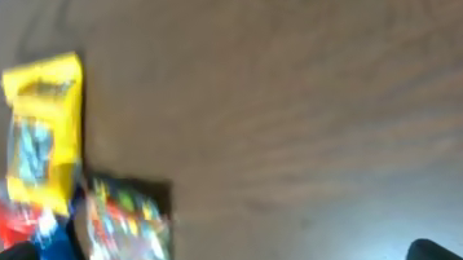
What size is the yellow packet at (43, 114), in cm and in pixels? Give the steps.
True size ≈ 15.6 cm
Endpoints: (43, 61), (43, 207)
Apparent size = 207 - 61 = 146 px
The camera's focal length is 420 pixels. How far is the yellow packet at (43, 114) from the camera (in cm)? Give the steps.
Distance = focal length · true size / apparent size = 420 · 15.6 / 146 = 44.9 cm
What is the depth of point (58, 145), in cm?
43.1
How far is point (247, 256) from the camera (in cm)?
35.0
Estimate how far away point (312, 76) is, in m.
0.301
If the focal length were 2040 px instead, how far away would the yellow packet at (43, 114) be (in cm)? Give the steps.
Distance = focal length · true size / apparent size = 2040 · 15.6 / 146 = 218.0 cm
